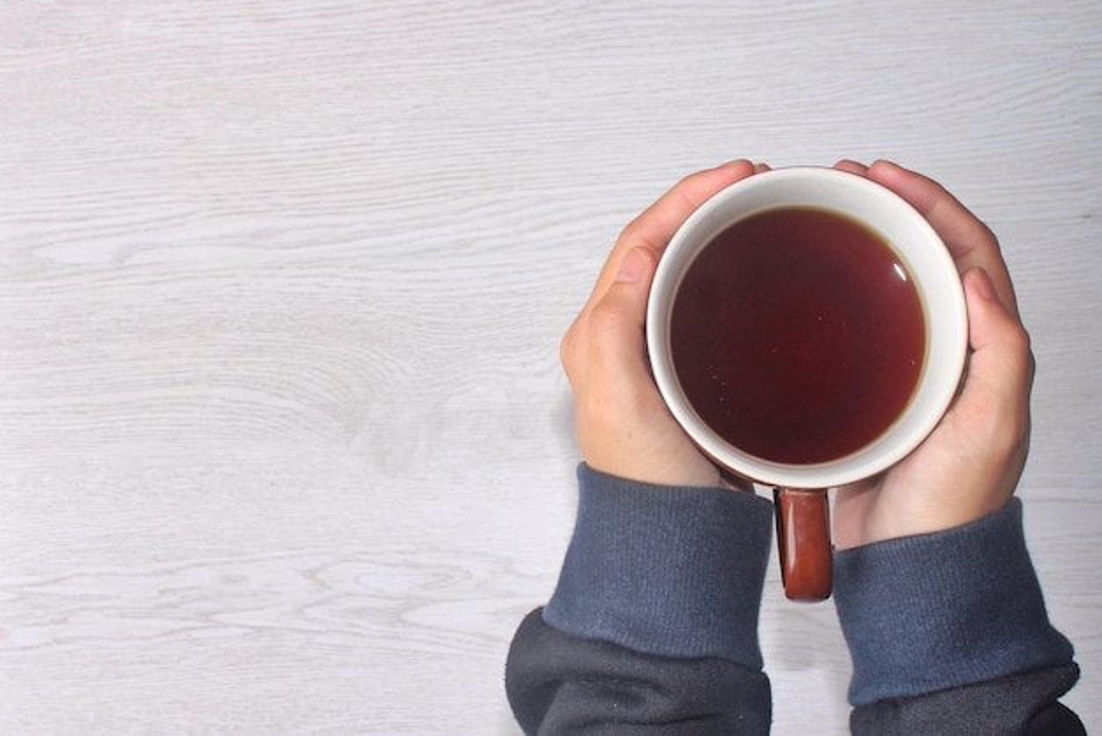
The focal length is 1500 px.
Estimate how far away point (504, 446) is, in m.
0.585
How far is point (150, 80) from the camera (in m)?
0.599
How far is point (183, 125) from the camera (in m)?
0.597
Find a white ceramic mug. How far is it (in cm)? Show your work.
Location: (935, 319)
Edge pixels: (815, 597), (822, 168)
Apparent span = sqrt((822 - 815)^2 + (597 - 168)^2) = 429 px
True span ≈ 13.0 cm
Depth = focal length * true span / apparent span = 1500 * 13.0 / 429 = 45.5 cm
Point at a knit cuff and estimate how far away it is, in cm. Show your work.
Location: (944, 610)
Edge pixels: (842, 629), (1039, 592)
Apparent span = sqrt((1039 - 842)^2 + (629 - 592)^2) = 200 px
True span ≈ 6.5 cm
Depth = focal length * true span / apparent span = 1500 * 6.5 / 200 = 48.8 cm
